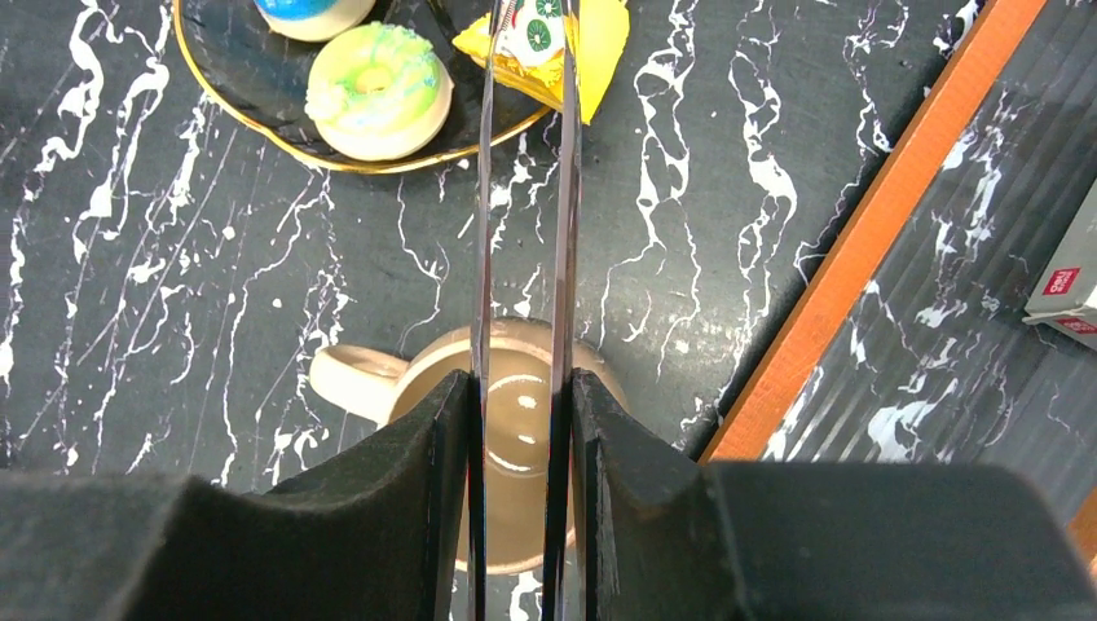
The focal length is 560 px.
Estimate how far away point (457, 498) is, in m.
0.124
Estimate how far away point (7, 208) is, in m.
0.320
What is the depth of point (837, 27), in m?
0.281
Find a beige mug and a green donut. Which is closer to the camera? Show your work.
Beige mug: at (375, 384), depth ≈ 21.6 cm
Green donut: at (375, 78), depth ≈ 26.0 cm
Comparison: 21.6 < 26.0
Closer to the camera: beige mug
